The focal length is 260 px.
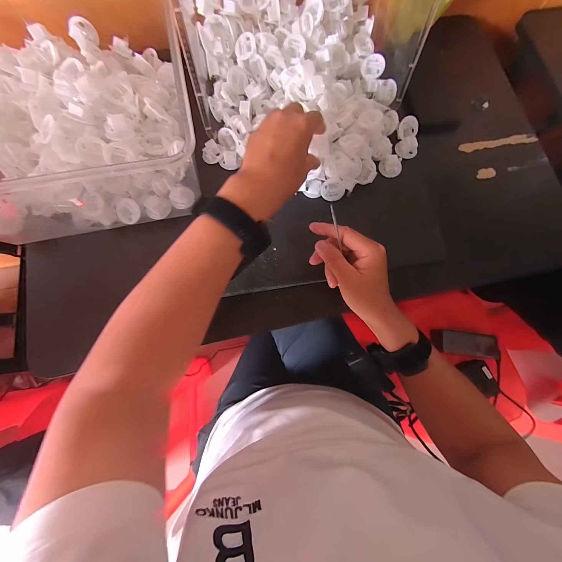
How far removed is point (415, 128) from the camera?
1.298 feet

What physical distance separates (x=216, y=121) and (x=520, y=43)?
23.36 inches

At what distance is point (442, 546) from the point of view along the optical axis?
6.69 inches

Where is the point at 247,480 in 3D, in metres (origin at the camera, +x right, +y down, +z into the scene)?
(-0.031, 0.180, 0.236)

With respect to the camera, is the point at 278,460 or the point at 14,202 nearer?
the point at 278,460

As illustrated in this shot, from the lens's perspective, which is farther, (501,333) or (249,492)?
(501,333)

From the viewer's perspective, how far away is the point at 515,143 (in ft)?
1.399

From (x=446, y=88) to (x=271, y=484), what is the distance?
0.626 m

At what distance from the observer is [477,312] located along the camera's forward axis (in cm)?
65.0

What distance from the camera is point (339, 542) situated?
0.172m

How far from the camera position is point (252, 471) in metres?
0.246

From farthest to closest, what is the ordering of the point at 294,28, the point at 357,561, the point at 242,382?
1. the point at 242,382
2. the point at 294,28
3. the point at 357,561

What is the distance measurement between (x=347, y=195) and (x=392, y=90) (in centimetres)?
17.4

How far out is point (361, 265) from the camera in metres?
0.297

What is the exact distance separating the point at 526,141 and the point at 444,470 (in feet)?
1.674

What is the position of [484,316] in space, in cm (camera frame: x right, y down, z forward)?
(51.0, 8.9, 65.5)

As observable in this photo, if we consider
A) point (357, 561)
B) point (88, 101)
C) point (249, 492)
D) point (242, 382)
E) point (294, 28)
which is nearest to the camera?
point (357, 561)

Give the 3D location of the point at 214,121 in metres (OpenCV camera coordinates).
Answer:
(-0.098, -0.235, 0.385)

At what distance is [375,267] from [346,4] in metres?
0.368

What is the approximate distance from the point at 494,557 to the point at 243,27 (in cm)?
60.3

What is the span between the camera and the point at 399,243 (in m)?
0.373

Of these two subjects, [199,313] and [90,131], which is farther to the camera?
[90,131]

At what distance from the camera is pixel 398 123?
39.0 cm
